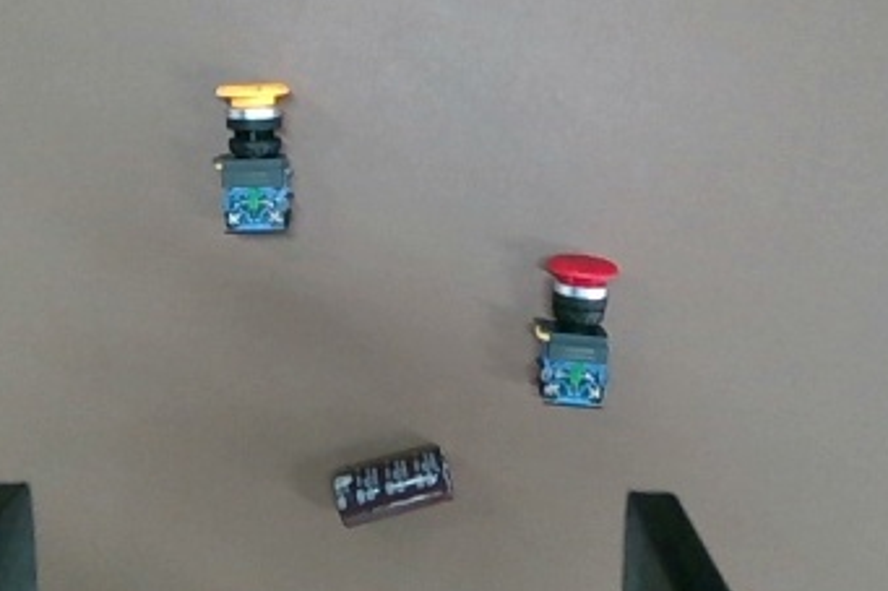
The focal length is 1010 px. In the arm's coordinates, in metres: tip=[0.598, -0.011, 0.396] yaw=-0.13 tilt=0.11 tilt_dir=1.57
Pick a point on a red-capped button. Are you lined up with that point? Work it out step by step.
Red-capped button: pixel (576, 337)
Going straight down, the gripper lands at: (389, 251)
Gap right in the image ~ 0.099 m
Gap up in the image ~ -0.043 m
Image right, in the arm's axes = (cos(yaw), sin(yaw)) = (cos(-0.13), sin(-0.13)) = (0.992, -0.130)
Image up, in the arm's axes = (-sin(yaw), cos(yaw)) = (0.130, 0.992)
Move = gap right * image right + gap up * image up = 0.099 * (0.992, -0.130) + (-0.043) * (0.130, 0.992) = (0.093, -0.056) m
Target = tip + move = (0.598, -0.011) + (0.093, -0.056) = (0.691, -0.067) m
Length of the move = sqrt(0.093**2 + (-0.056)**2) = 0.109 m
Lined up (within 0.02 m)? 0.109 >= 0.02, so no
